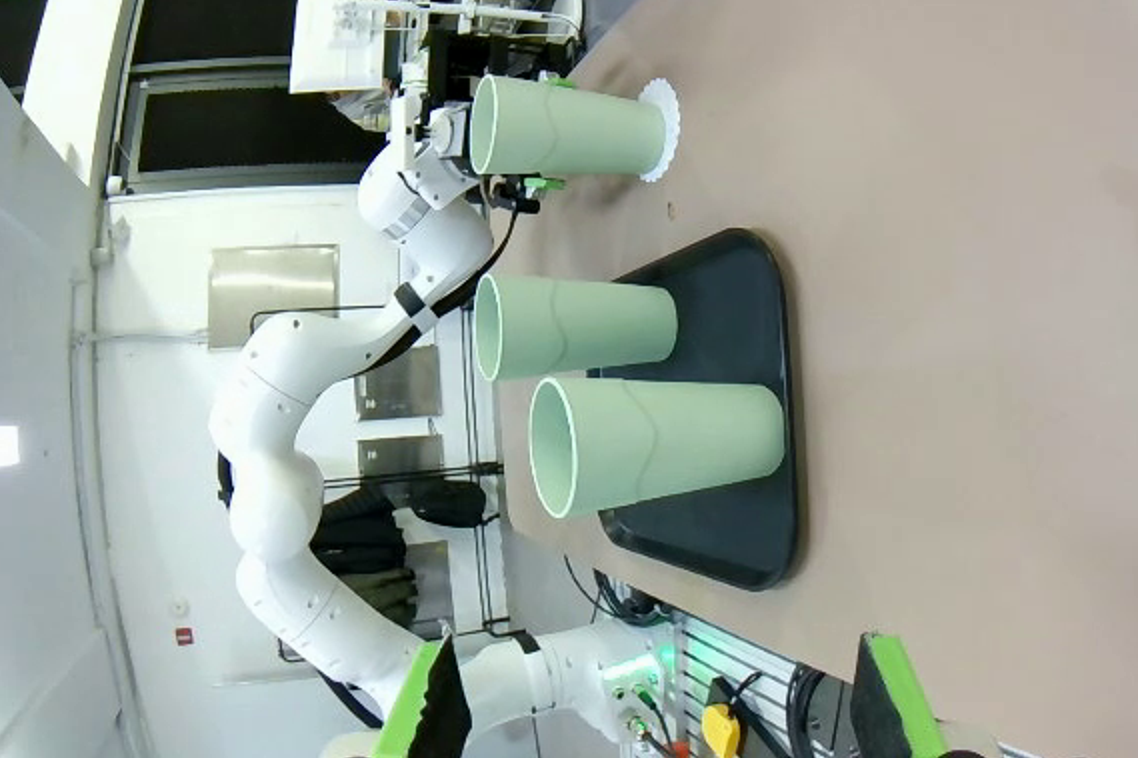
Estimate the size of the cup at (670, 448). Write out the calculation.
Physical span ≈ 17.1 cm
Edge pixels: (531, 448), (785, 448)
Span in pixels = 785 - 531 = 254 px
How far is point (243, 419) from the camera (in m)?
0.723
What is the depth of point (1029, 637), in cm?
31.8
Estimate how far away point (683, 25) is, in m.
0.552
